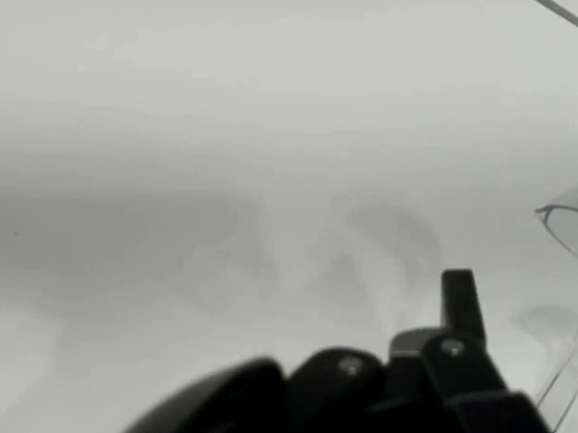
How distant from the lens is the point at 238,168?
0.377 metres

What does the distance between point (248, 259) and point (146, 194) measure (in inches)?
2.39

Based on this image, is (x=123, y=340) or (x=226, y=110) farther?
(x=226, y=110)

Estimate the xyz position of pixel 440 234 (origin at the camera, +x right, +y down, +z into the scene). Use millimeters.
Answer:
(83, 10, 371)

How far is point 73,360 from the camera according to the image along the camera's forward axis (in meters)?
0.326

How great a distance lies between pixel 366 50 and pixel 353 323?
0.176 metres

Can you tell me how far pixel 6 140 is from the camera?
372mm

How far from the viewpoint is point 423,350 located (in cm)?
12.2

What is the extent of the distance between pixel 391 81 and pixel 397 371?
0.314 metres

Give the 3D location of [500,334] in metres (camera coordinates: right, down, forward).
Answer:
(0.110, 0.062, 0.348)

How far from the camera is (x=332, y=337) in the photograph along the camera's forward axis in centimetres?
34.0

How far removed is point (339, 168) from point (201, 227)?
82mm

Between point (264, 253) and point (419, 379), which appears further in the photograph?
point (264, 253)

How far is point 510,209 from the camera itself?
0.382 meters

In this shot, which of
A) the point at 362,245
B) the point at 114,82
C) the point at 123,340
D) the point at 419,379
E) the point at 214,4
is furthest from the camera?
the point at 214,4

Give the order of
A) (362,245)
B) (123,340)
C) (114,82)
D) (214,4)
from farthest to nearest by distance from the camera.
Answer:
(214,4) → (114,82) → (362,245) → (123,340)

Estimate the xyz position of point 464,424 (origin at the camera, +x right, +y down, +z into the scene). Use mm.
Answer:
(24, 29, 92)

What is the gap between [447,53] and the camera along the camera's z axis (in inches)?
16.97

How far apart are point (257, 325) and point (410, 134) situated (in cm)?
14.5

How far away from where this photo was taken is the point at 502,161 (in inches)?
15.64

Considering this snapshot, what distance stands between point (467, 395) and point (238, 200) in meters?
0.276

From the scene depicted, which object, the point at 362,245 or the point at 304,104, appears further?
the point at 304,104

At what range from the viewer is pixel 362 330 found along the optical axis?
1.123 ft
